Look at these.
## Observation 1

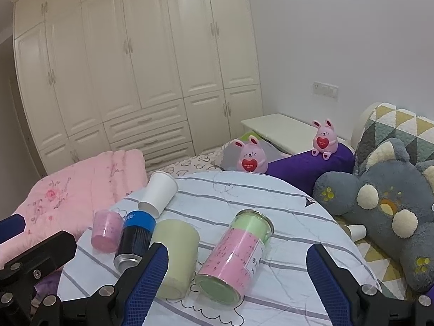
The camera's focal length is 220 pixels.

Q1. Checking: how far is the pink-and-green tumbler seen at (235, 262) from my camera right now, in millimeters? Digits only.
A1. 260

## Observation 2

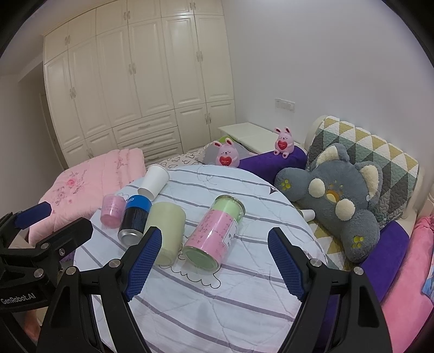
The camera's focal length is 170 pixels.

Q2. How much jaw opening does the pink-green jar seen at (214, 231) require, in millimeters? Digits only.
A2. 63

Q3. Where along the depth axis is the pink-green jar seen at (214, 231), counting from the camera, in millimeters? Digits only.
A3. 257

